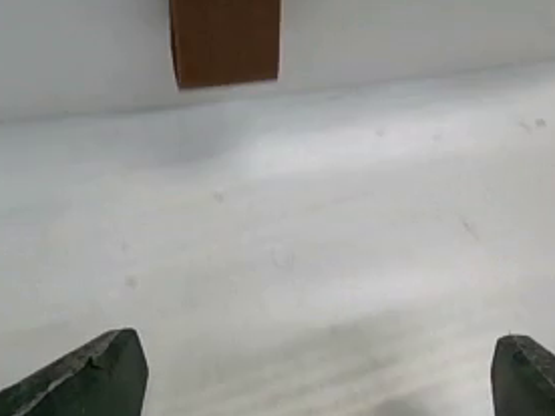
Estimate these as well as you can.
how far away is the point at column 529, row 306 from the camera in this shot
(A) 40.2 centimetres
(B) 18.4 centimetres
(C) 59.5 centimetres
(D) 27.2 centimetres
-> (B)
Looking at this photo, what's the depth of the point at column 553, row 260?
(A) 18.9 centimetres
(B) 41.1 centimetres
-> (A)
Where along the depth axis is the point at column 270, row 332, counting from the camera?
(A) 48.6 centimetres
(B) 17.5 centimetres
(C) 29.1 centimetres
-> (B)
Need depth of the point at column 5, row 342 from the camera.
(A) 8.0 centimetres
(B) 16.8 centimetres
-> (B)
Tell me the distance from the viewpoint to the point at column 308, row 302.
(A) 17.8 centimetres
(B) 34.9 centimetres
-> (A)
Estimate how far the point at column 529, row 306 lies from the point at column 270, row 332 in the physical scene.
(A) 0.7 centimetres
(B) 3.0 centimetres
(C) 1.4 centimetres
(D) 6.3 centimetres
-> (D)
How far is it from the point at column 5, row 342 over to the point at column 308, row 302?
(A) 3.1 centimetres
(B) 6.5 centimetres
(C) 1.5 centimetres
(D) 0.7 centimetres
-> (B)
